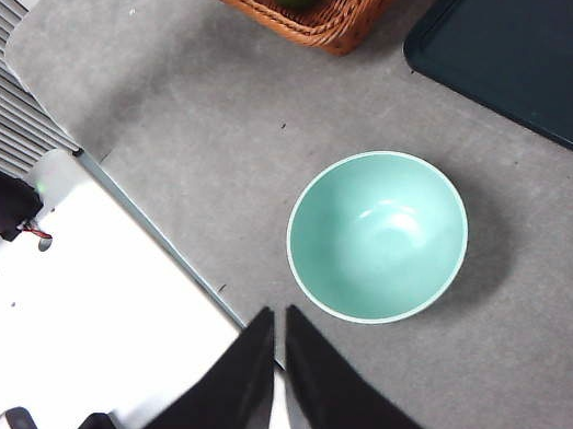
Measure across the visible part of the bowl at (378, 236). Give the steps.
Real span: about 11.8 cm
Edge pixels: (287, 237), (467, 237)
Span in the image = 467 - 287 = 180 px
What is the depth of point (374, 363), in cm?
34.9
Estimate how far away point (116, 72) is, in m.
0.587
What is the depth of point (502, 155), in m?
0.365
